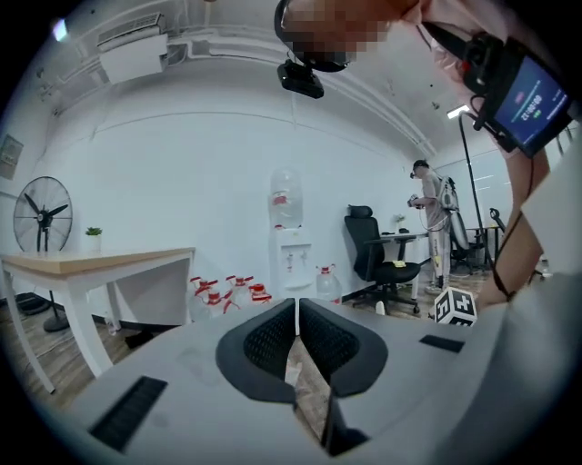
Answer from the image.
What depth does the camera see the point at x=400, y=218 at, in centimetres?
Somewhere near 187.0 centimetres.
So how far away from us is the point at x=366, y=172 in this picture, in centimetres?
Maybe 171.2 centimetres.
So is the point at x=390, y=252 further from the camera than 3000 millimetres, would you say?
Nope
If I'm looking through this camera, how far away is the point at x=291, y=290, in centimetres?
Maybe 95.6 centimetres.
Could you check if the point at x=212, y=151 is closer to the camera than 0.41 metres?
Nope
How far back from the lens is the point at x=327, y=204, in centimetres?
143.0 centimetres.
